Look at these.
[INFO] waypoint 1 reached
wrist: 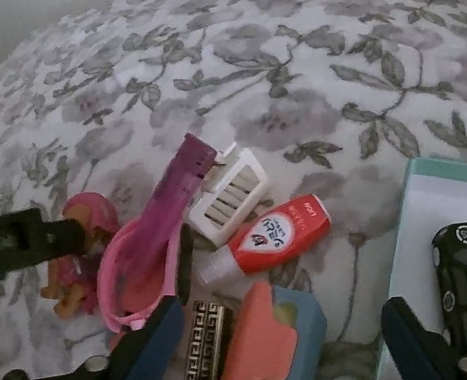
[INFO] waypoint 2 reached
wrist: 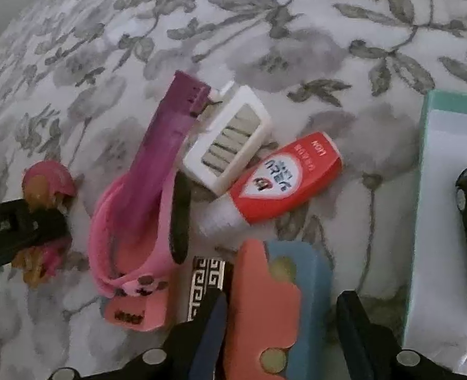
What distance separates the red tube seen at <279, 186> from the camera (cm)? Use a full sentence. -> In camera coordinates, the red tube seen at <279, 186> has a depth of 13.9 cm.
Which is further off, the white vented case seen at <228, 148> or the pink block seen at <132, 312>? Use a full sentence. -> Comparing the white vented case seen at <228, 148> with the pink block seen at <132, 312>, the object at greater depth is the white vented case.
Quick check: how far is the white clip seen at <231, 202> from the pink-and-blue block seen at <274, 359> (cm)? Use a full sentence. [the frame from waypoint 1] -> The actual distance between the white clip seen at <231, 202> and the pink-and-blue block seen at <274, 359> is close to 8.6 cm.
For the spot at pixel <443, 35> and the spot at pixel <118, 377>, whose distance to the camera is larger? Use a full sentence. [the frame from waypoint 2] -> Of the spot at pixel <443, 35> and the spot at pixel <118, 377>, the more distant from the viewpoint is the spot at pixel <443, 35>.
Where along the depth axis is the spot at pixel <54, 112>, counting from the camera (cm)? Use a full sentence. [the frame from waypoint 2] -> The distance between the lens and the spot at pixel <54, 112> is 26.4 cm.
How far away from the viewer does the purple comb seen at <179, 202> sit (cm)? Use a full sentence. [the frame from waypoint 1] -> From the lens, the purple comb seen at <179, 202> is about 14.9 cm away.
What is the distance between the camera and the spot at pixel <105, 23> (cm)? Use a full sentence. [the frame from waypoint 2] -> Seen from the camera, the spot at pixel <105, 23> lies at a depth of 31.0 cm.
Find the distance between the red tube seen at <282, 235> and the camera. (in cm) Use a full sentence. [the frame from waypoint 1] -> Seen from the camera, the red tube seen at <282, 235> lies at a depth of 15.6 cm.
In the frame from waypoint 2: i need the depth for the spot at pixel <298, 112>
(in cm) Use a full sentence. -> The spot at pixel <298, 112> lies at roughly 17.3 cm from the camera.
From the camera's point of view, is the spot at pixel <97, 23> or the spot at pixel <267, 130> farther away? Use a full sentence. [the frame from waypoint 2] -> Ranking the spot at pixel <267, 130> and the spot at pixel <97, 23> by depth, the farther comes out as the spot at pixel <97, 23>.
